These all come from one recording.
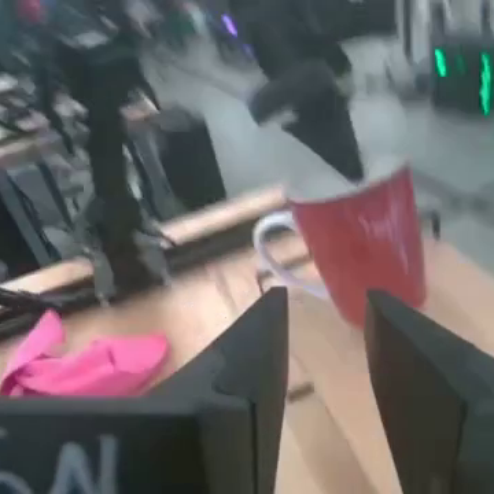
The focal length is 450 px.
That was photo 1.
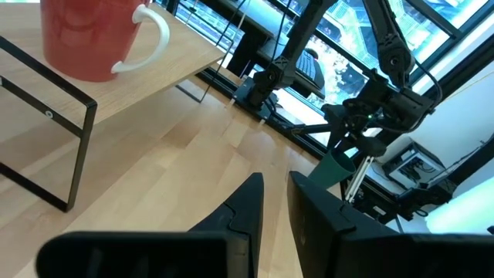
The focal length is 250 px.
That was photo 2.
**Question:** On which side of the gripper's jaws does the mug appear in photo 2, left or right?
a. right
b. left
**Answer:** b

